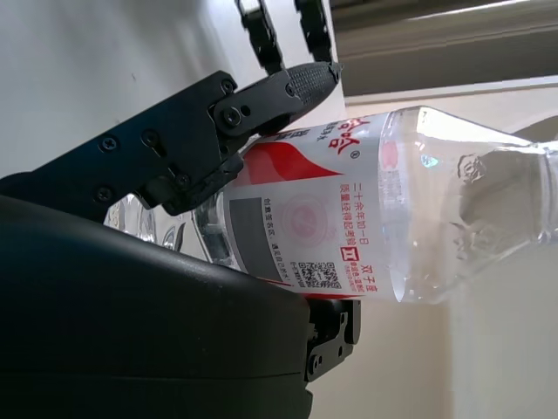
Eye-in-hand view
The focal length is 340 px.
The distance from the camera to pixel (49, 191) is 7 centimeters.
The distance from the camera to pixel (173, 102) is 8 centimeters.
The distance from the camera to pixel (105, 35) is 23 centimeters.
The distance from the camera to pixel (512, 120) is 82 centimeters.
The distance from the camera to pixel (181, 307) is 6 centimeters.
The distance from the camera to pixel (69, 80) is 21 centimeters.
